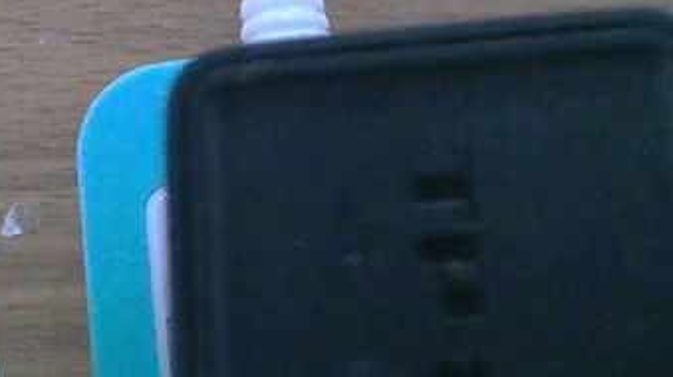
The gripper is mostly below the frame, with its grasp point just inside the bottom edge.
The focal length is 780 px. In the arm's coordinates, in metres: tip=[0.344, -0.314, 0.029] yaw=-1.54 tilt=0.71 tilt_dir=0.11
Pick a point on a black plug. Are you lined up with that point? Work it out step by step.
Black plug: at (471, 312)
Spot straight below the gripper: (265, 362)
Error right in the picture ≈ 0.013 m
Error up in the picture ≈ 0.008 m
Picture right, in the arm's axes = (cos(yaw), sin(yaw)) = (cos(-1.54), sin(-1.54)) = (0.031, -1.000)
Picture up, in the arm's axes = (-sin(yaw), cos(yaw)) = (1.000, 0.031)
Move = error right × picture right + error up × picture up = 0.013 × (0.031, -1.000) + 0.008 × (1.000, 0.031) = (0.008, -0.013) m
Goal = tip + move = (0.344, -0.314) + (0.008, -0.013) = (0.352, -0.327) m
Distance to move = √(0.008² + (-0.013)²) = 0.015 m
Lined up (within 0.02 m)? 0.015 < 0.02, so yes
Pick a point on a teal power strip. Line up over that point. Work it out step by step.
Teal power strip: at (124, 133)
Spot straight below the gripper: (265, 362)
Error right in the picture ≈ -0.014 m
Error up in the picture ≈ 0.025 m
Picture right, in the arm's axes = (cos(yaw), sin(yaw)) = (cos(-1.54), sin(-1.54)) = (0.031, -1.000)
Picture up, in the arm's axes = (-sin(yaw), cos(yaw)) = (1.000, 0.031)
Move = error right × picture right + error up × picture up = -0.014 × (0.031, -1.000) + 0.025 × (1.000, 0.031) = (0.025, 0.015) m
Goal = tip + move = (0.344, -0.314) + (0.025, 0.015) = (0.369, -0.299) m
Distance to move = √(0.025² + 0.015²) = 0.029 m
Already lined up (within 0.02 m)? 0.029 ≥ 0.02, so no
